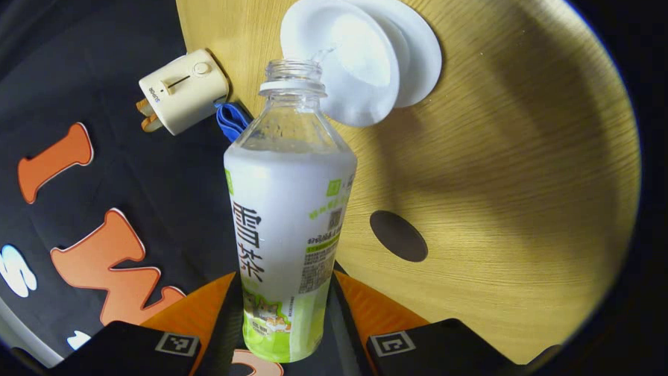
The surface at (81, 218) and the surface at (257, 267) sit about 0.692 m from each other.
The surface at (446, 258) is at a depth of 0.285 m.
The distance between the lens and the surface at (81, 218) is 0.362 m.
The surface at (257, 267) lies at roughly 0.095 m from the camera.
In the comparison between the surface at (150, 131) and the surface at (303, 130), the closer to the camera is the surface at (303, 130).
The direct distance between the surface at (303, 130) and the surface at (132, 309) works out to 0.708 m.
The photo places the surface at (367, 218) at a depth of 0.390 m.
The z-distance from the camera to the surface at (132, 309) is 0.381 m.
